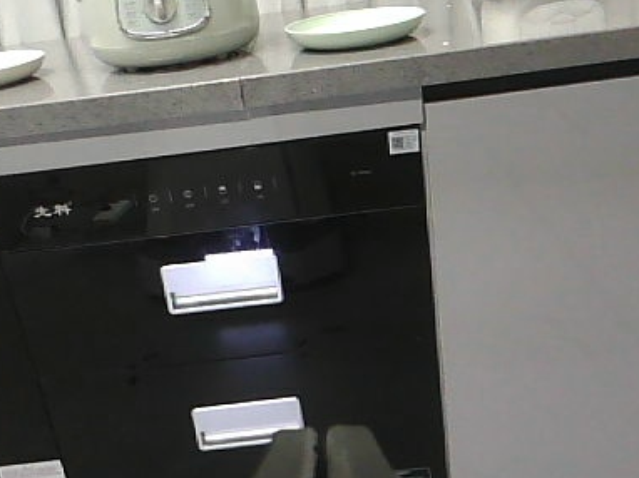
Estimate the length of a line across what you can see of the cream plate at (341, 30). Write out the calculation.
Physical size ≈ 17.4 cm
Endpoints: (291, 36), (420, 21)
Apparent size = √((420 − 291)² + (36 − 21)²) = 130 px
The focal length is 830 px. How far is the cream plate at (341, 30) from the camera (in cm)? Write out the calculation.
Distance from the camera = focal length × physical size / apparent size = 830 × 17.4 / 130 = 111.1 cm
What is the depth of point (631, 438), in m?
1.289
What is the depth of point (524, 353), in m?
1.221
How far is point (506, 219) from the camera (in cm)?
112.9
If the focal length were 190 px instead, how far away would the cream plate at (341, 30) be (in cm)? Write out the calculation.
Distance from the camera = focal length × physical size / apparent size = 190 × 17.4 / 130 = 25.4 cm
